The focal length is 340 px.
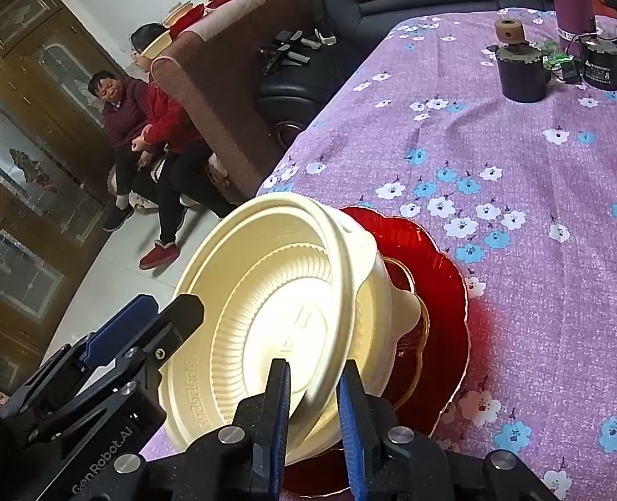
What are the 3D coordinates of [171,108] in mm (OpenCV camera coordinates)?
(-623, -665, 1382)

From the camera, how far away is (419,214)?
286mm

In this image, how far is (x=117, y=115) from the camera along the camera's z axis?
66.90 inches

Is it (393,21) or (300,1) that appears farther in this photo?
(300,1)

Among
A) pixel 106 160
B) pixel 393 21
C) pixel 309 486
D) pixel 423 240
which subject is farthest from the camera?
pixel 106 160

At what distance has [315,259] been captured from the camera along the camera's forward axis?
0.187 m

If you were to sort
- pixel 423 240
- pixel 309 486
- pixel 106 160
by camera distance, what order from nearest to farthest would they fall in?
pixel 309 486, pixel 423 240, pixel 106 160

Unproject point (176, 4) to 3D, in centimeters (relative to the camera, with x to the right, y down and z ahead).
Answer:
(-94.3, -181.2, 185.8)

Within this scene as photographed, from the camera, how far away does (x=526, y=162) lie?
0.852ft

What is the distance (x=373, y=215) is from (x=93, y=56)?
133.73 inches

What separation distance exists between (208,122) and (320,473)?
1.373 meters

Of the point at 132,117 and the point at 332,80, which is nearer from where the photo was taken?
the point at 332,80

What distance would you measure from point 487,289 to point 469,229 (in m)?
0.057

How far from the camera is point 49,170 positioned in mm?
2206

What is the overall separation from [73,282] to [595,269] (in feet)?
10.587

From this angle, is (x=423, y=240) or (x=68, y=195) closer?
(x=423, y=240)

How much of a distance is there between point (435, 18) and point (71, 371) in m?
0.749

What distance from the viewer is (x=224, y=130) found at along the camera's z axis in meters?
1.306

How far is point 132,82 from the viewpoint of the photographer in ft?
5.641

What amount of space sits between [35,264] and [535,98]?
315.5 cm

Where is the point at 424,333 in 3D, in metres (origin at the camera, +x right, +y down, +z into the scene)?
(0.071, 0.050, 0.194)

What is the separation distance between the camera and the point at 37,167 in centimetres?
210.0

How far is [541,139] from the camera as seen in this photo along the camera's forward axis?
26.5 centimetres
